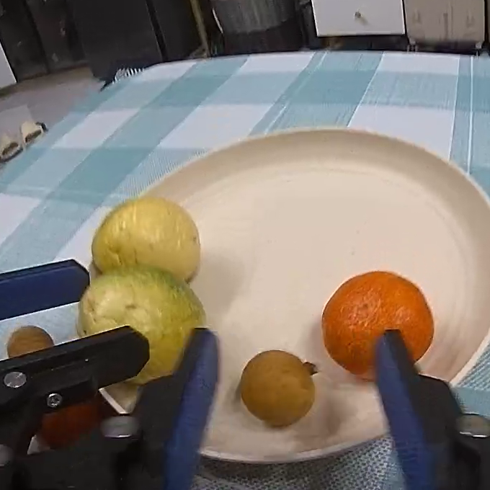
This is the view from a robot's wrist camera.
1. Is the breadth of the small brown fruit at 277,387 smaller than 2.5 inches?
Yes.
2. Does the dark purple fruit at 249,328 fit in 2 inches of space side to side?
I can't see the dark purple fruit here.
